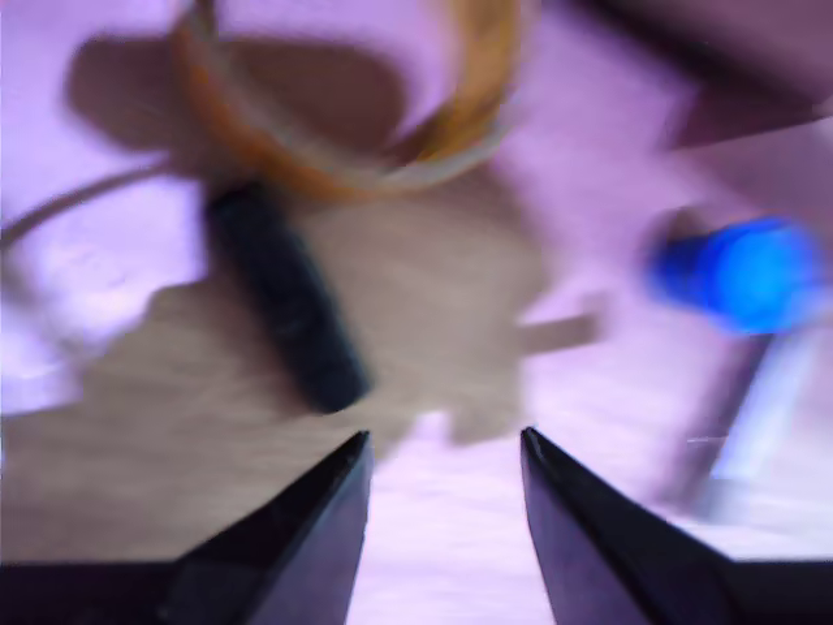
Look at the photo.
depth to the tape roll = 7.1 inches
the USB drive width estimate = 0.9 inches
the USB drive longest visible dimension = 2.7 inches
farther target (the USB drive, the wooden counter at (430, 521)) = the wooden counter
